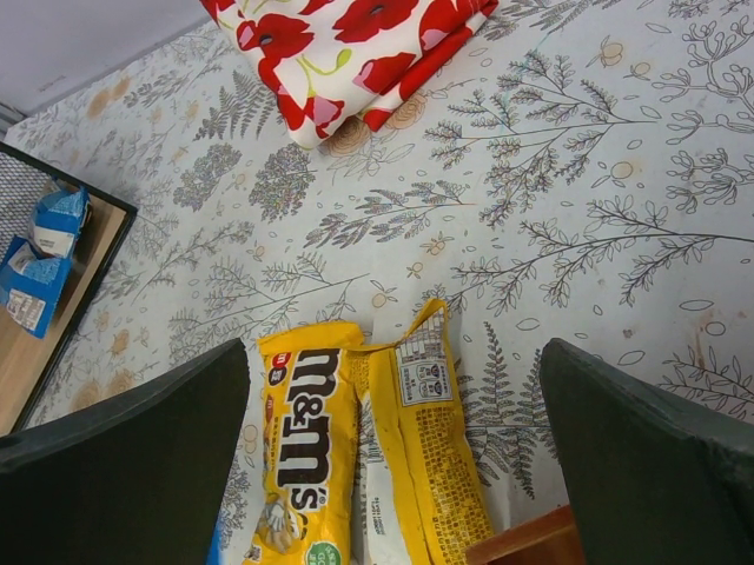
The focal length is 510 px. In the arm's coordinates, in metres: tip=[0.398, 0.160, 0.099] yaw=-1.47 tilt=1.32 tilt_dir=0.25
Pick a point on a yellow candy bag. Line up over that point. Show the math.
Yellow candy bag: pixel (309, 411)
Where the gripper would land: (504, 403)
Offset right in the image ~ -0.089 m
Offset up in the image ~ 0.001 m
Image right, in the arm's axes = (cos(yaw), sin(yaw)) = (cos(-1.47), sin(-1.47)) = (0.101, -0.995)
Image up, in the arm's axes = (-sin(yaw), cos(yaw)) = (0.995, 0.101)
Move = offset right * image right + offset up * image up = -0.089 * (0.101, -0.995) + 0.001 * (0.995, 0.101) = (-0.008, 0.089) m
New position = tip + move = (0.398, 0.160) + (-0.008, 0.089) = (0.390, 0.249) m
Distance to move = sqrt((-0.008)**2 + 0.089**2) = 0.089 m
Already lined up (within 0.02 m)? 0.089 >= 0.02, so no
